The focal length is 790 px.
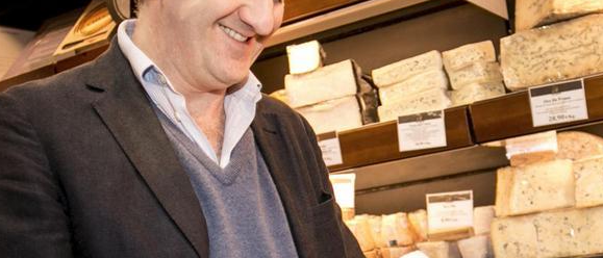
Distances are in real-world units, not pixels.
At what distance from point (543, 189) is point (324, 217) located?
97 centimetres

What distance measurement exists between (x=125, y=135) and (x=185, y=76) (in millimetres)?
175

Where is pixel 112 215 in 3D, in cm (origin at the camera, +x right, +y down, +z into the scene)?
(-30, 14, 133)

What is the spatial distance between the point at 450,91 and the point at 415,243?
0.58 meters

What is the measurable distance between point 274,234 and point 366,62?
5.63 ft

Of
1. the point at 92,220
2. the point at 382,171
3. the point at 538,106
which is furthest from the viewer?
the point at 382,171

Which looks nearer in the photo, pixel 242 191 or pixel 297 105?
pixel 242 191

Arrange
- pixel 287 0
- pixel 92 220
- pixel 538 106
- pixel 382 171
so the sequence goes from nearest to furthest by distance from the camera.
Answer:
pixel 92 220
pixel 538 106
pixel 287 0
pixel 382 171

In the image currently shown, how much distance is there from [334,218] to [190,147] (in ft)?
1.27

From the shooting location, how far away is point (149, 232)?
1.34 metres

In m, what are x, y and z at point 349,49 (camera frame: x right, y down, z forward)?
(0.20, -0.33, 3.22)

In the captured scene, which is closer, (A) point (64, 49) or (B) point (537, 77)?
(B) point (537, 77)

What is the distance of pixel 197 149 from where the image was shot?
59.2 inches

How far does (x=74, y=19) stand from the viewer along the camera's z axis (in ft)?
12.5

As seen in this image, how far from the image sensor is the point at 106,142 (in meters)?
1.39

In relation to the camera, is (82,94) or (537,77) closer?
(82,94)

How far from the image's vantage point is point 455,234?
2.65m

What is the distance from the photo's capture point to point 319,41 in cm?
329

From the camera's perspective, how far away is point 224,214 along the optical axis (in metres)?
1.45

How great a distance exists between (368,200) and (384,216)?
396 millimetres

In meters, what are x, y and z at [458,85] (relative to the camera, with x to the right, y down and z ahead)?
(0.51, -0.14, 2.52)

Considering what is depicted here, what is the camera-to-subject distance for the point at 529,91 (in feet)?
6.99

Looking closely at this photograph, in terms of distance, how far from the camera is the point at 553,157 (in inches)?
94.8
